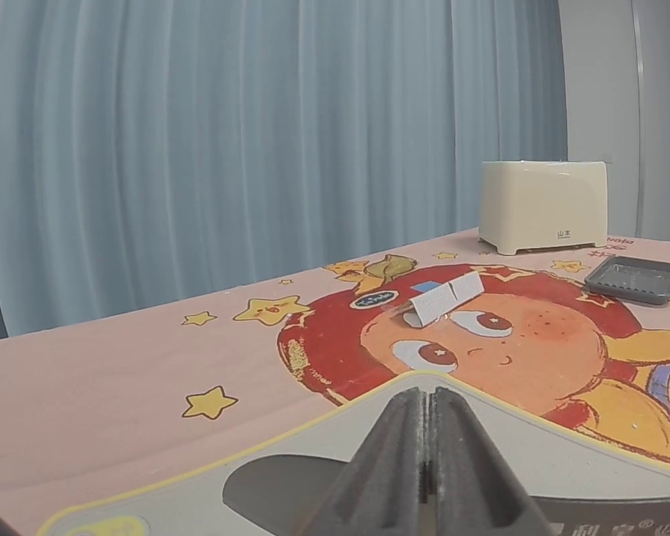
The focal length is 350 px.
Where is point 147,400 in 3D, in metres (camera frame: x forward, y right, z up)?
(0.238, -0.137, -0.096)

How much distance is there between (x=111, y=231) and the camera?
78.6 cm

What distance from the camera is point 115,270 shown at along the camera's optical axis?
0.804m

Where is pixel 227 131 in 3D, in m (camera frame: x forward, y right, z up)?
(0.877, -0.299, 0.351)

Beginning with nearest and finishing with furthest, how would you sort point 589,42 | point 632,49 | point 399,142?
point 399,142
point 632,49
point 589,42

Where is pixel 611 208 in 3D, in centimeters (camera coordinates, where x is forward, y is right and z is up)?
(205.0, 208.5, 40.4)

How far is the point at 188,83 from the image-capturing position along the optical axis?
790 mm

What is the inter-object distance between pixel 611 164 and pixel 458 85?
1.627m

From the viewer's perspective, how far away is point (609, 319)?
269mm

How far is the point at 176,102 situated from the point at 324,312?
0.721 metres

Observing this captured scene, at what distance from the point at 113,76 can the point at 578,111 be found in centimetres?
288.5

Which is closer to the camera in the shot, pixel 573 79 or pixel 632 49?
pixel 632 49

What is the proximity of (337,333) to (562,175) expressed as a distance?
0.454 m

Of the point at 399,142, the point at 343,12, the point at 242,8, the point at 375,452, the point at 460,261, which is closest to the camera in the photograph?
the point at 375,452

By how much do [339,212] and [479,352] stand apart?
909 mm

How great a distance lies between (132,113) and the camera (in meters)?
0.757

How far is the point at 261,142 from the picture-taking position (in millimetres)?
937

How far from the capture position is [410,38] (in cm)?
115.1

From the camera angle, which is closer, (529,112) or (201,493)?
(201,493)

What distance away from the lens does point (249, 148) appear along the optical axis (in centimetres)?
92.0

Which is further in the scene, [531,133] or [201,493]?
[531,133]

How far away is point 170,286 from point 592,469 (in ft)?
3.036

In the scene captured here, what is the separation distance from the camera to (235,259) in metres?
0.968
